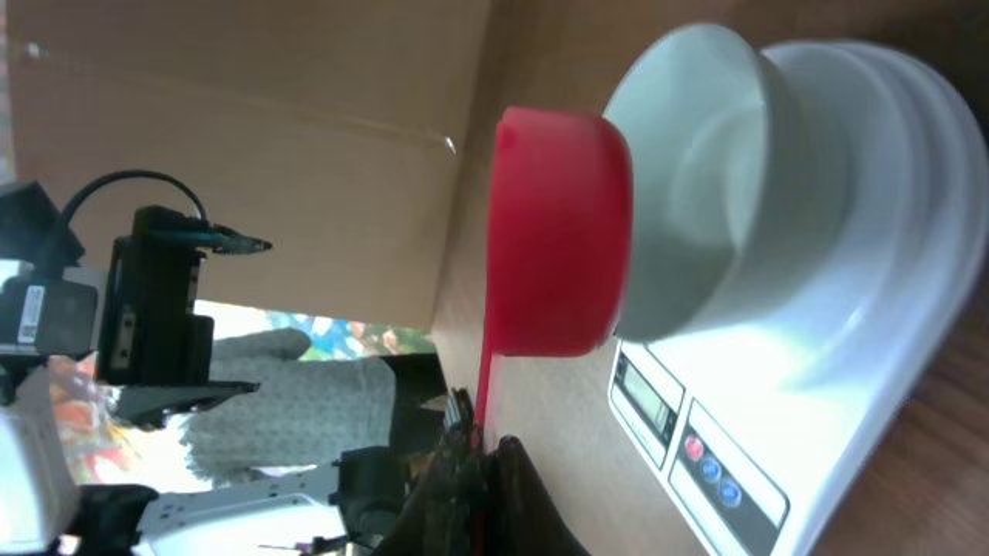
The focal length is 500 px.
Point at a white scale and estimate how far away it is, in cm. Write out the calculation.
Pixel: (757, 400)
Opposite edges: (694, 529), (918, 62)
Apparent span = √((918 - 694)² + (529 - 62)²) = 518 px
True span ≈ 21.5 cm
Distance = focal length × true span / apparent span = 500 × 21.5 / 518 = 20.8 cm
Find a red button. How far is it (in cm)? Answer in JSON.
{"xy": [691, 445], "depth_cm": 25.0}
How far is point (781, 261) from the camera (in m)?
0.154
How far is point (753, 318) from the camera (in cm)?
17.9
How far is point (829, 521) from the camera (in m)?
0.196
